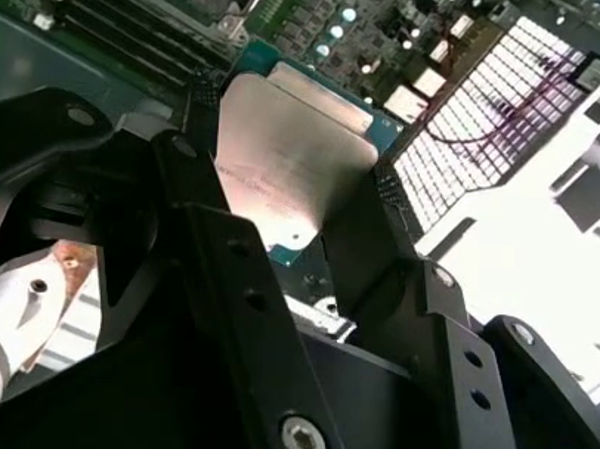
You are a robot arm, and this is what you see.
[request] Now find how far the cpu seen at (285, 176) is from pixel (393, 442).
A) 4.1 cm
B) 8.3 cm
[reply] B
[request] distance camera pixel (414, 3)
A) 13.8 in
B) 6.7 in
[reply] A
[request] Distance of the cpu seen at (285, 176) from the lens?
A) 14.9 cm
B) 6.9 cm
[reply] A
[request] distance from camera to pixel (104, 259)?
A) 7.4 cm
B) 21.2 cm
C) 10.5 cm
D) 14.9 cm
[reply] C
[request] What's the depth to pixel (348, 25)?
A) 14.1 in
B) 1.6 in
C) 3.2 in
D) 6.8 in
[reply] A
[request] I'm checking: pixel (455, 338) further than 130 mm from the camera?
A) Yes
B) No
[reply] B
